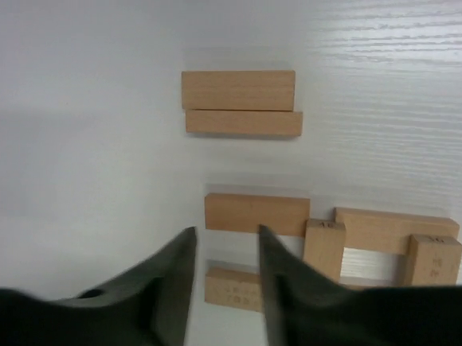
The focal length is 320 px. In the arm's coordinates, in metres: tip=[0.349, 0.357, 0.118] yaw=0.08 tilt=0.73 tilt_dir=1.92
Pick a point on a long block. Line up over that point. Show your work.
Long block: at (377, 231)
Going straight down, the gripper lands at: (255, 201)
Gap right in the picture ≈ 0.081 m
Gap up in the picture ≈ -0.017 m
Picture right, in the arm's axes = (cos(yaw), sin(yaw)) = (cos(0.08), sin(0.08)) = (0.997, 0.080)
Picture up, in the arm's axes = (-sin(yaw), cos(yaw)) = (-0.080, 0.997)
Move = gap right × picture right + gap up × picture up = 0.081 × (0.997, 0.080) + (-0.017) × (-0.080, 0.997) = (0.082, -0.010) m
Target = tip + move = (0.349, 0.357) + (0.082, -0.010) = (0.431, 0.347) m
Distance to move = √(0.082² + (-0.010)²) = 0.083 m
Already lined up (within 0.02 m)? 0.083 ≥ 0.02, so no
